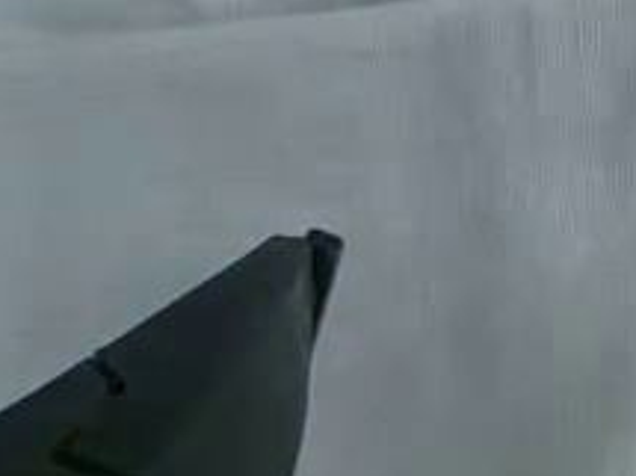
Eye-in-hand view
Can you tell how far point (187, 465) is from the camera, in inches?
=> ~2.8 in
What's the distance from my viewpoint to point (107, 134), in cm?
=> ~12.5 cm
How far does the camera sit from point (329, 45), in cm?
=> ~11.8 cm
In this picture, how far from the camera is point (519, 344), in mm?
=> ~120 mm
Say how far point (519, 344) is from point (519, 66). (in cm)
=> ~3.5 cm
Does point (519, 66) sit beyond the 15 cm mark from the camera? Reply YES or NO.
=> NO
